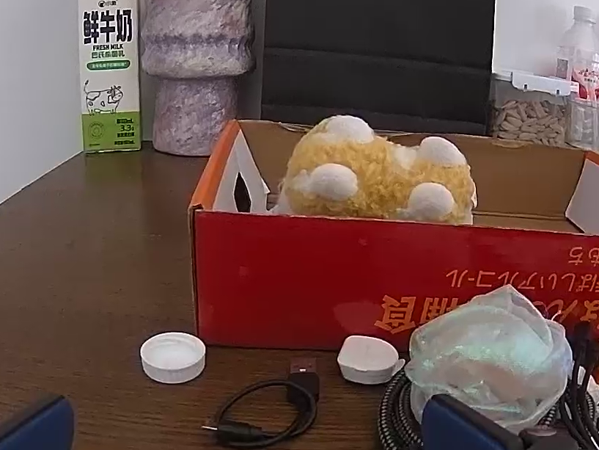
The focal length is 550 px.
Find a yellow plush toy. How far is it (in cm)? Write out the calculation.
Position in the image: (382, 172)
Endpoints: (287, 163), (472, 174)
Size in pixels = √((472 − 287)² + (174 − 163)²) = 185 px
Real size ≈ 9.8 cm
Depth = focal length × real size / size in pixels = 550 × 9.8 / 185 = 29.1 cm
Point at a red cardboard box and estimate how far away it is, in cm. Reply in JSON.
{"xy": [325, 278], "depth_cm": 24.5}
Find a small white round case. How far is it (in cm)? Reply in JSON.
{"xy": [367, 358], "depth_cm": 24.1}
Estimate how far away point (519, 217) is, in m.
0.453
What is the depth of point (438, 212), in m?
0.261
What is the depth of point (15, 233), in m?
0.408
